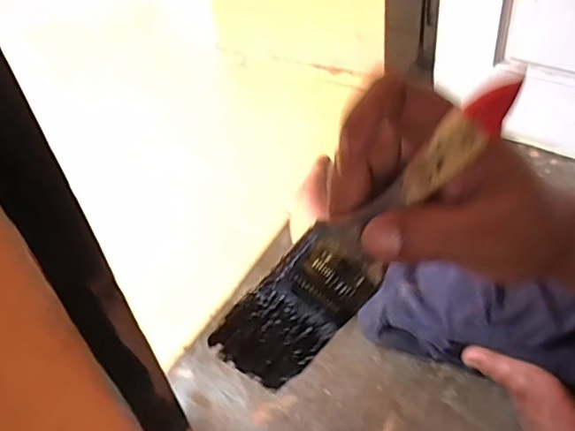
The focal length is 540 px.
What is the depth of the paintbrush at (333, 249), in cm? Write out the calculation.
Edge pixels: (524, 75), (238, 368)
Real size parallel to the image plane ≈ 17.7 cm
Size in pixels = √((524 - 238)² + (368 - 75)²) = 409 px
Distance = focal length · real size / size in pixels = 540 · 17.7 / 409 = 23.4 cm
